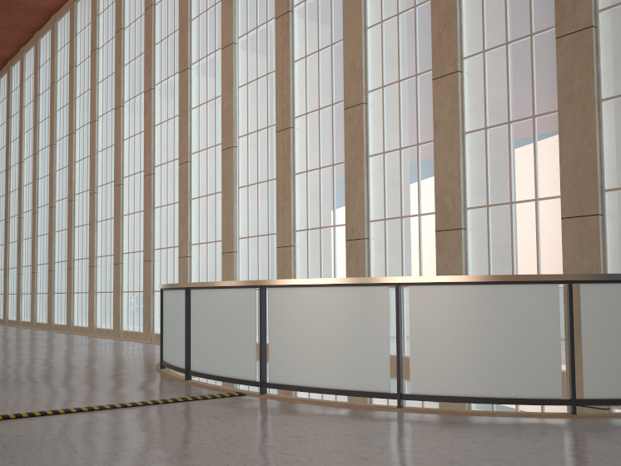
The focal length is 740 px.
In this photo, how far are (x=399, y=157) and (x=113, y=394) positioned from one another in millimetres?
9466

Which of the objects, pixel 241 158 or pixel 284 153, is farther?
pixel 241 158

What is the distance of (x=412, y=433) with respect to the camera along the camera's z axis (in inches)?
320

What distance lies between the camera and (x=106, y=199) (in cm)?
3423

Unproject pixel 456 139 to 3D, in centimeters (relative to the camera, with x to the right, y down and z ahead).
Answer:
(323, -207, 1637)

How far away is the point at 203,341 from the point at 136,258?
19310mm

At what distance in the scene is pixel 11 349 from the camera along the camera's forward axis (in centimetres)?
2164

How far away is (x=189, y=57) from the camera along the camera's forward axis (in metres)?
27.5

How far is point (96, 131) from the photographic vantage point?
35294 millimetres

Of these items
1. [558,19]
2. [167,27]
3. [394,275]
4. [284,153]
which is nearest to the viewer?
[558,19]

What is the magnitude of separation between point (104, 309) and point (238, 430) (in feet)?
88.6

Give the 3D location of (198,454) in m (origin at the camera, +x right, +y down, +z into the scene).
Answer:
(-1.09, 2.16, 7.11)

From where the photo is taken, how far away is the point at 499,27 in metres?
15.7

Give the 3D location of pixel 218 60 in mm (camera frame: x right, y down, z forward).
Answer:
(-3212, -6026, 25815)

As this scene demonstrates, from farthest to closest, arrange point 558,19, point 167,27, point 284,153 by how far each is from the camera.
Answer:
point 167,27 → point 284,153 → point 558,19

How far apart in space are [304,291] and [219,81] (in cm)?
1645

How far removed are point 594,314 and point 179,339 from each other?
750 centimetres

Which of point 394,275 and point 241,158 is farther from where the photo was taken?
point 241,158

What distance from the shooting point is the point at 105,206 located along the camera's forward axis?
112ft

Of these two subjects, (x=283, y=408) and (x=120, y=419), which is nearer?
(x=120, y=419)

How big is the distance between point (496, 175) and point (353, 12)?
6.67 metres

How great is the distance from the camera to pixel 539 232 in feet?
48.1

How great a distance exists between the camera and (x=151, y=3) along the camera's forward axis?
30.4 metres
